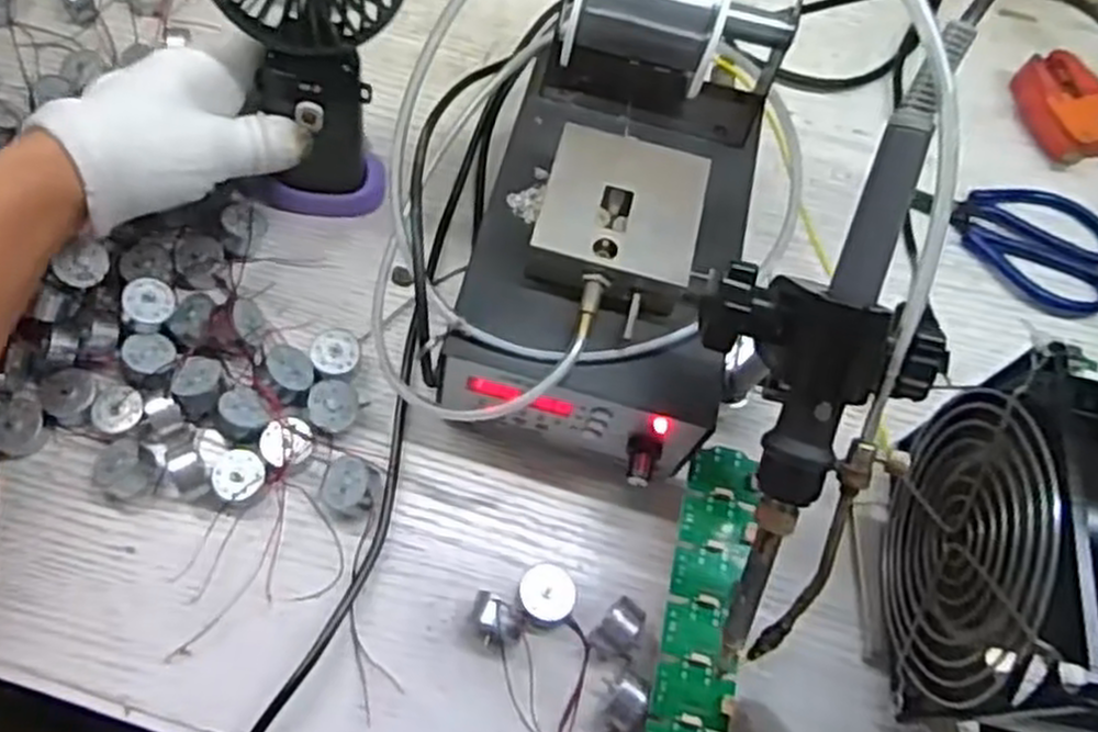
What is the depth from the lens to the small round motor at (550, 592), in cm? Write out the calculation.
Opposite edges: (546, 563), (546, 629)
Real size across the view ≈ 2.8 cm
Size in the image = 629 - 563 = 66 px
Focal length ≈ 870 px
Depth = focal length * real size / size in the image = 870 * 2.8 / 66 = 36.9 cm
